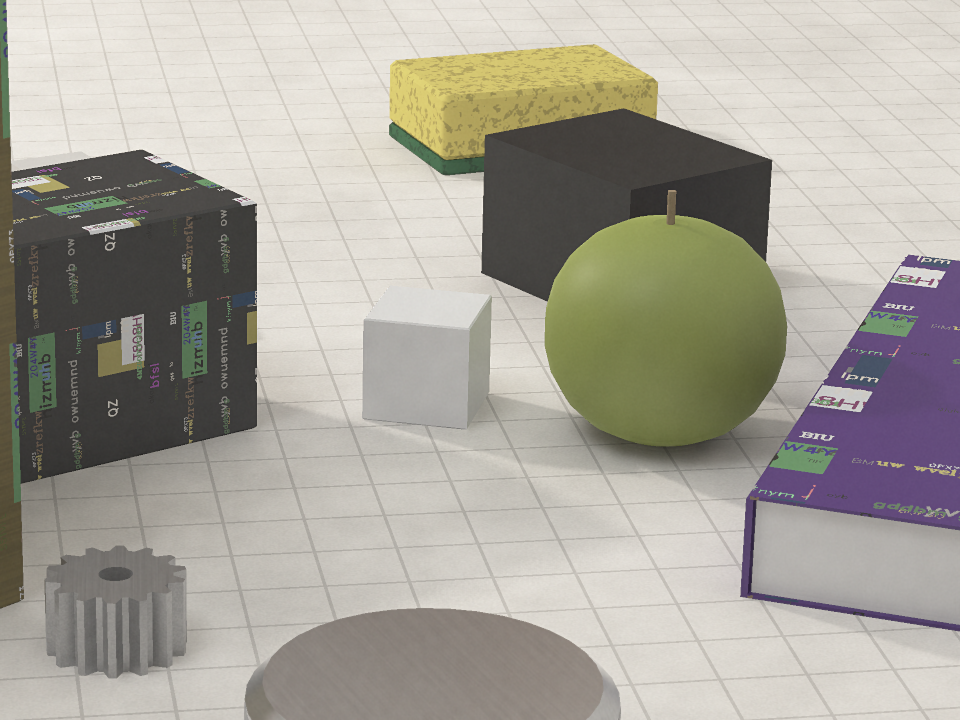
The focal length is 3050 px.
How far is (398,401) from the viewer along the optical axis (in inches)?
36.58

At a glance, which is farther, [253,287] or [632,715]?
[253,287]

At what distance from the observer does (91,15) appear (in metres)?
1.405

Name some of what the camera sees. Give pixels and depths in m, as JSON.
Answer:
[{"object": "cube", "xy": [426, 357], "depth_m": 0.922}]

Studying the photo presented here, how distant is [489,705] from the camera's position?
0.677 meters

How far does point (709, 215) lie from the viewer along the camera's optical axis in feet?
3.349

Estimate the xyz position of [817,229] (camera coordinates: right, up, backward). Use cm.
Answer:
(12.5, 4.8, -112.6)

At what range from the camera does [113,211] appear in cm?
88.6

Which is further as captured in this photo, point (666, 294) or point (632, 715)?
point (666, 294)

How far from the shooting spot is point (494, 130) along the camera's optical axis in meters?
1.179

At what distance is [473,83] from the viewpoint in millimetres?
1186

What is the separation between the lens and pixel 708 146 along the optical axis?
104.5cm

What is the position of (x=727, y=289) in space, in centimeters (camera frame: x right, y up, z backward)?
(7.2, 2.1, -88.7)

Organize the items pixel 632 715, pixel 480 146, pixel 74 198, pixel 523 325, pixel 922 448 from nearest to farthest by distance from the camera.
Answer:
pixel 632 715, pixel 922 448, pixel 74 198, pixel 523 325, pixel 480 146

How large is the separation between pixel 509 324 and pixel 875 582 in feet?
0.798

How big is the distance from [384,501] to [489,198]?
209 mm

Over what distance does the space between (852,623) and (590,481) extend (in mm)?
115

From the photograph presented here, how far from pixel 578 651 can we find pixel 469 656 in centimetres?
2.5
